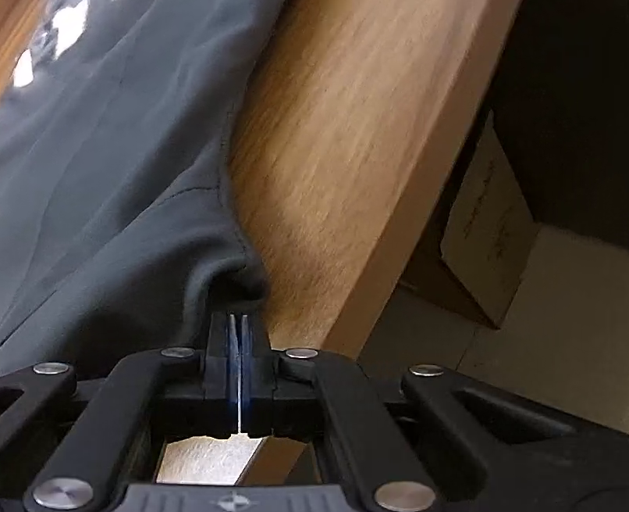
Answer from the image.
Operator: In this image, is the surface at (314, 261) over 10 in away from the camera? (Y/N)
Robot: N
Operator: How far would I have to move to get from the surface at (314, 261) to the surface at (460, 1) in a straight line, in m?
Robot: approx. 0.11 m
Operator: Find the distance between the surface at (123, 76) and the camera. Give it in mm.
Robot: approx. 282 mm
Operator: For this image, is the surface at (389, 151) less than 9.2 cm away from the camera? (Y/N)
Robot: N
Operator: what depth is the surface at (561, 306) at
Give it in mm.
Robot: approx. 809 mm
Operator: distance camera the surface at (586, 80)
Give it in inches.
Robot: approx. 18 in
